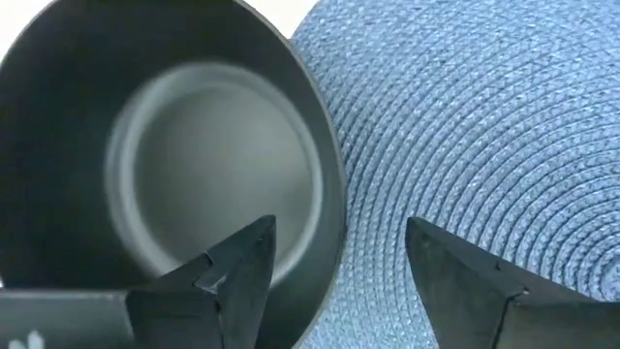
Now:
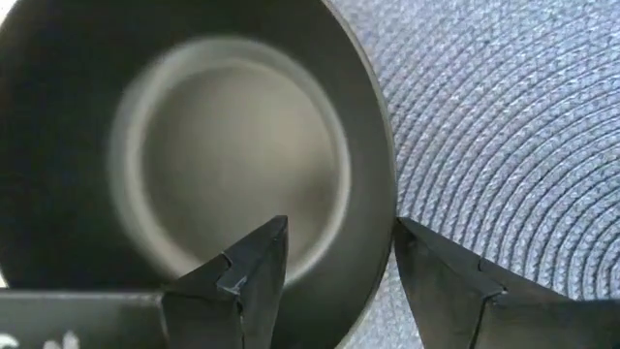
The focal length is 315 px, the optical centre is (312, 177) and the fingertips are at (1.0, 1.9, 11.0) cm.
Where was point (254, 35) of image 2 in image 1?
[236, 61]
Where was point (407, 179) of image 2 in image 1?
[376, 188]
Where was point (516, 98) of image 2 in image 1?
[472, 112]
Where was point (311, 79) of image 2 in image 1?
[284, 98]
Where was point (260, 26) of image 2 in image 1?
[240, 53]
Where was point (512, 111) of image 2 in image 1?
[469, 123]
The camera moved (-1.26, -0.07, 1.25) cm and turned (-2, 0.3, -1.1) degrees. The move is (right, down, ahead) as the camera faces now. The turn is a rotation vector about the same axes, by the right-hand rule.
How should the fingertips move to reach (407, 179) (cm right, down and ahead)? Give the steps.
In image 1: (376, 188)
Lens distortion: small
Corrected for the turn = (376, 188) rotated by (2, -0.3, 1.1) degrees = (374, 178)
Parallax in x = 374 − 407 = -33 px
Pixels from centre = 374 − 312 = 62 px
Depth = (focal length × move right − pixels from centre × move ahead) ÷ parallax = (315 × (-1.26) − 62 × 1.25) ÷ (-33) = (-396.9 − 77.5) ÷ (-33) = -474.4 ÷ (-33) = 14.4 cm
Right of the camera = (x − centre x) × depth ÷ focal length = (407 − 312) × 14.4 ÷ 315 = 4.3 cm
Down from the camera = (y − centre y) × depth ÷ focal length = (179 − 177) × 14.4 ÷ 315 = 0.1 cm
From the fingertips = (right, down, depth) − fingertips = (4.3, 0.1, 14.4) − (1.0, 1.9, 11.0) = (3.3, -1.8, 3.4) cm
Between the fingers? no
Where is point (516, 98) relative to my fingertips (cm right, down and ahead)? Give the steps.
In image 1: (472, 112)
Lens distortion: small
Corrected for the turn = (472, 112) rotated by (2, -0.3, 1.1) degrees = (472, 104)
Parallax in x = 472 − 516 = -44 px
Pixels from centre = 472 − 312 = 160 px
Depth = (focal length × move right − pixels from centre × move ahead) ÷ parallax = (315 × (-1.26) − 160 × 1.25) ÷ (-44) = (-396.9 − 200) ÷ (-44) = -596.9 ÷ (-44) = 13.6 cm
Right of the camera = (x − centre x) × depth ÷ focal length = (516 − 312) × 13.6 ÷ 315 = 8.8 cm
Down from the camera = (y − centre y) × depth ÷ focal length = (98 − 177) × 13.6 ÷ 315 = -3.4 cm
From the fingertips = (right, down, depth) − fingertips = (8.8, -3.4, 13.6) − (1.0, 1.9, 11.0) = (7.8, -5.3, 2.6) cm
Between the fingers? no
